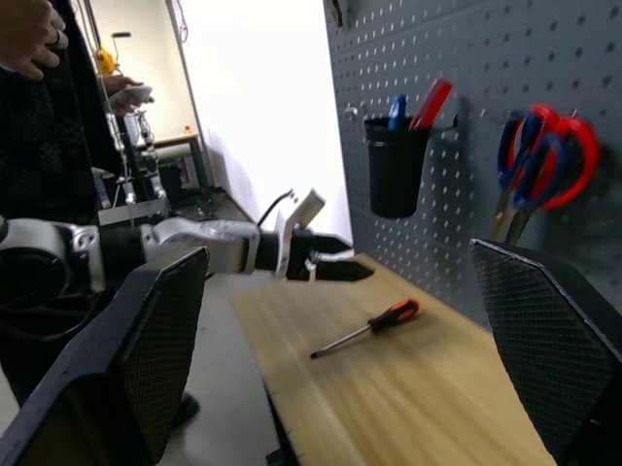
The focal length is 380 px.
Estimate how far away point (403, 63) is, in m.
0.501
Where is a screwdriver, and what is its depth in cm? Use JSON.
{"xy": [404, 310], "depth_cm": 56.6}
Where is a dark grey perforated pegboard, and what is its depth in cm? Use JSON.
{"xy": [508, 53], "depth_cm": 35.6}
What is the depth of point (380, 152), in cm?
45.7
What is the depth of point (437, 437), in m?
0.375
